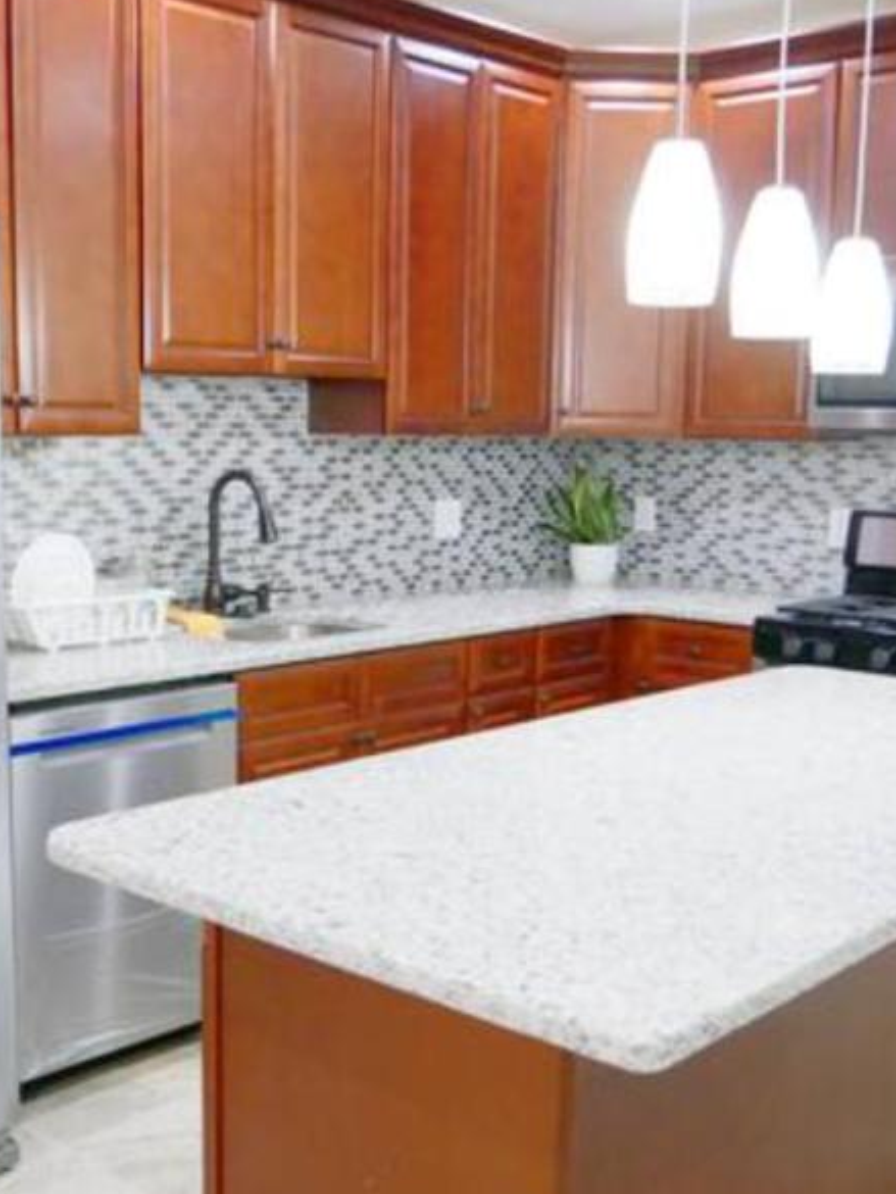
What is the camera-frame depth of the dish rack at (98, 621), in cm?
337.9
